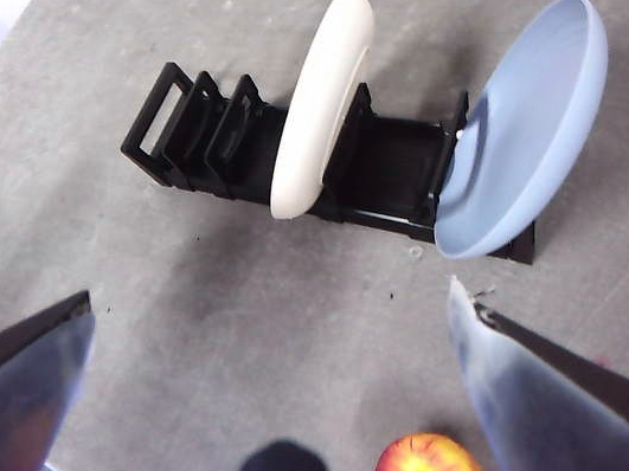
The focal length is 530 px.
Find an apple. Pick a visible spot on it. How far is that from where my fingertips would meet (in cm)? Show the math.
Where the fingertips would meet: at (275, 305), depth ≈ 13.4 cm
Apple: at (429, 464), depth ≈ 34.2 cm
Forward = object depth - fingertip depth = 34.2 - 13.4 = 20.8 cm
Right of the fingertips ≈ 9.8 cm
Down from the fingertips ≈ 14.1 cm
Distance = √(forward² + right² + down²) = √(20.8² + 9.8² + 14.1²) = 27.0 cm
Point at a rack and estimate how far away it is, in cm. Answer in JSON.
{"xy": [244, 147], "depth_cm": 57.4}
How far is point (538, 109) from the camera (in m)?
0.393
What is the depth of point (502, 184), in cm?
40.9
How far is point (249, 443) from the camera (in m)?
0.449
